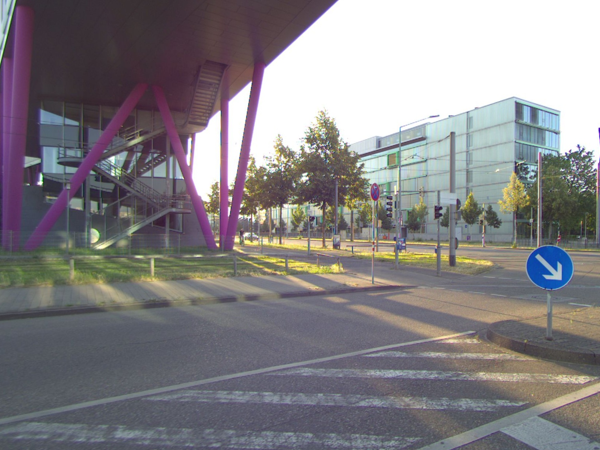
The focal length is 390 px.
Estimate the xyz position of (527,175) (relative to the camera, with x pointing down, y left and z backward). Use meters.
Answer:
(-8.51, -40.67, -66.57)

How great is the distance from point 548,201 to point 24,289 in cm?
6391

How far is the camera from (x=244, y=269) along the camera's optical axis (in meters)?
15.5

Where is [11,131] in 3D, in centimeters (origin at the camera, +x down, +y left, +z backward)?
(-486, 1551, -2193)

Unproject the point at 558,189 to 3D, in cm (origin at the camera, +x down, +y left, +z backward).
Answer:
(-519, -3953, -5670)

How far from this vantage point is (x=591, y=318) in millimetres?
6109

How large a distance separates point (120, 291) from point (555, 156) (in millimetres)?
76446

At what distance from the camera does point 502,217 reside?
234 ft

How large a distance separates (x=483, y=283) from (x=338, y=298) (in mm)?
5790

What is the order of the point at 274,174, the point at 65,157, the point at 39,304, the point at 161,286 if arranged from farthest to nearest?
the point at 274,174 → the point at 65,157 → the point at 161,286 → the point at 39,304

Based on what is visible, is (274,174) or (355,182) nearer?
(355,182)

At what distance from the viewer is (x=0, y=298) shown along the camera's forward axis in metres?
8.79

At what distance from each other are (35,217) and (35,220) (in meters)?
0.33

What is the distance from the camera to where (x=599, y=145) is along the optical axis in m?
58.8

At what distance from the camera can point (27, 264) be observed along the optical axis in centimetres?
1721

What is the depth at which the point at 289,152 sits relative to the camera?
157ft

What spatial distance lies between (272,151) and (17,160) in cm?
2969

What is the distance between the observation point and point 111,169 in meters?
35.0

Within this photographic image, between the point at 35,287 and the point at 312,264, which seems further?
the point at 312,264

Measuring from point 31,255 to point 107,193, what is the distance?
1490cm

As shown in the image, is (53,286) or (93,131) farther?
(93,131)

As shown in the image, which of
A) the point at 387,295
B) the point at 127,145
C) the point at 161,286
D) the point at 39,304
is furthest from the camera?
the point at 127,145

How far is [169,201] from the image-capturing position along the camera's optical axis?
33694 mm
